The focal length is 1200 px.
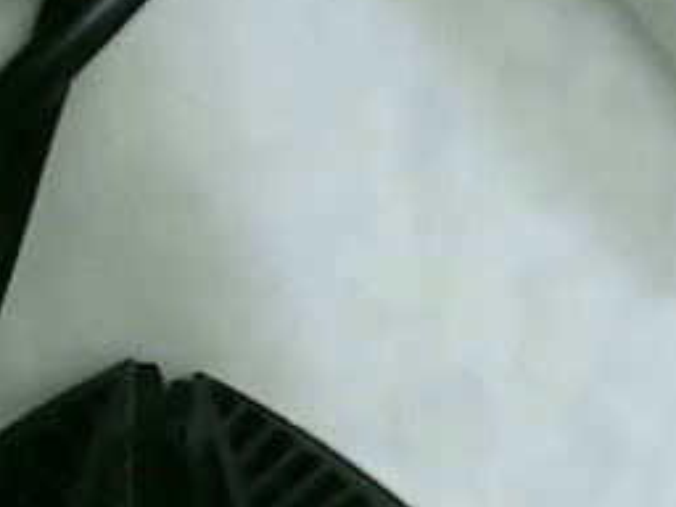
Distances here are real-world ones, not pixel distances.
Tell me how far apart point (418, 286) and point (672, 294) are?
27 mm

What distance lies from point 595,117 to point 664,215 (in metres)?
0.013

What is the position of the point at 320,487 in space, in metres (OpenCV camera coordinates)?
(-0.002, 0.021, 0.107)

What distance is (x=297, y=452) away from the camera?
111mm

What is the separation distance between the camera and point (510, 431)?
0.136 meters

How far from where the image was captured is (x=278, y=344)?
13.0cm

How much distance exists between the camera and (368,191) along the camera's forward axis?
12.5cm

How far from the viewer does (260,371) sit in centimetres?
13.1

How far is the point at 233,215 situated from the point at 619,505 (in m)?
0.056

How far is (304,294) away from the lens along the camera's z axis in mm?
128

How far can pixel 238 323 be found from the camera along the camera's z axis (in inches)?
5.06

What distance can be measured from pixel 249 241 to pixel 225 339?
0.011m

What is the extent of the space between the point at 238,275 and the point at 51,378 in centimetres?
2.4

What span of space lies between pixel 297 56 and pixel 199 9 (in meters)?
0.011

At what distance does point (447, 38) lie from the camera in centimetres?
12.0

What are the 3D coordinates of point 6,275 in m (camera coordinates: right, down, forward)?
(-0.034, 0.002, 0.121)

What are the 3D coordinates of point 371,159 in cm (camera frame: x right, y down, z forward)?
(0.3, -1.0, 12.4)

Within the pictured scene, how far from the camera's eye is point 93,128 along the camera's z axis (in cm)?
11.9
